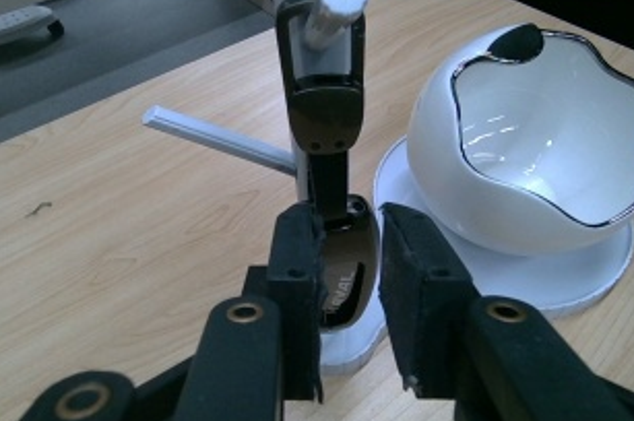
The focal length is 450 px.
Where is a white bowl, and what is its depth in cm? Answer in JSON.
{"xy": [533, 137], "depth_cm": 29.7}
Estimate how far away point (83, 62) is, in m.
1.536
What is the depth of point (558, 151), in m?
0.291
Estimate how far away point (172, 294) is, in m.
0.284
